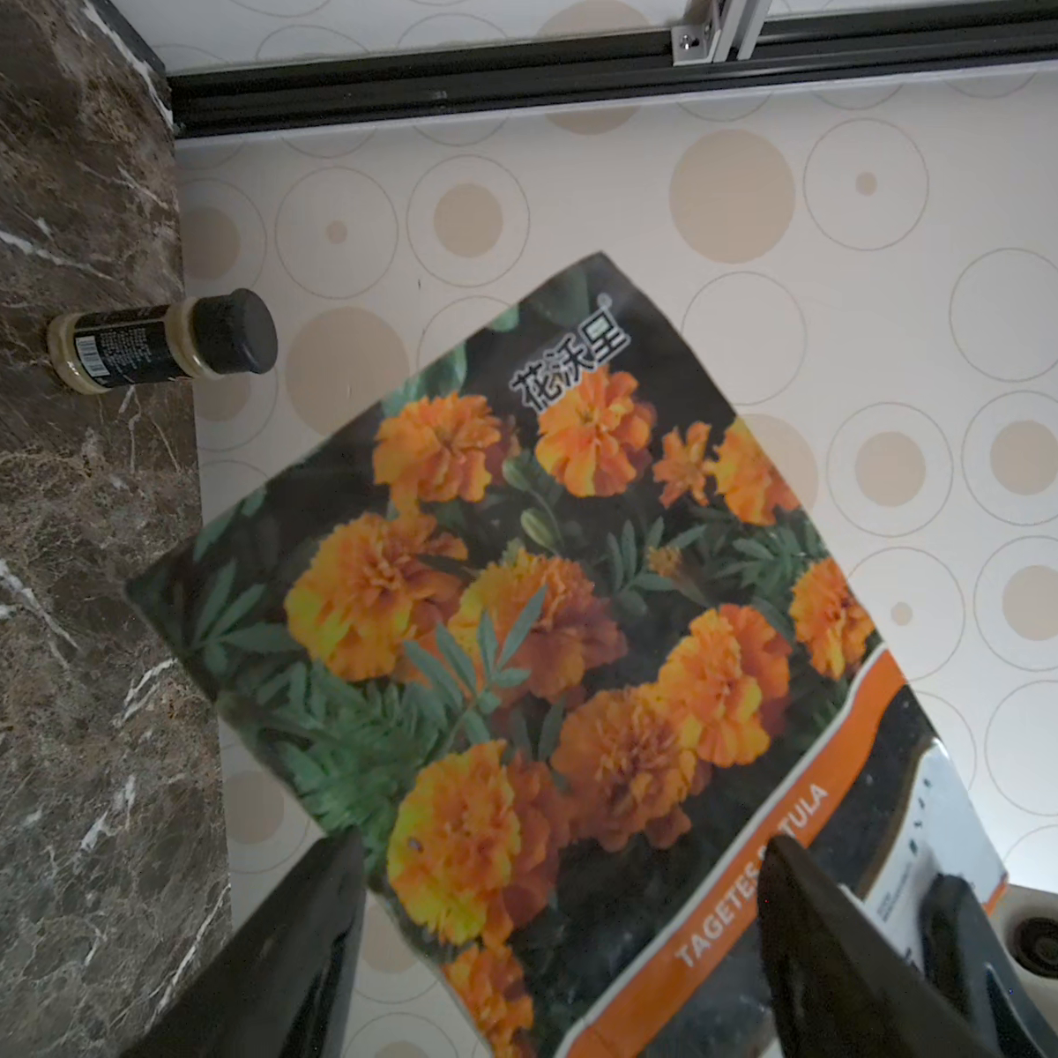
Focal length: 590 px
How far away from the viewer does the marigold packet at (526, 626) sit (centimeters)? Answer: 11.9
What's the minimum gripper opening that fits around the black lid at (233, 324) (centimeters)? Answer: 4.0
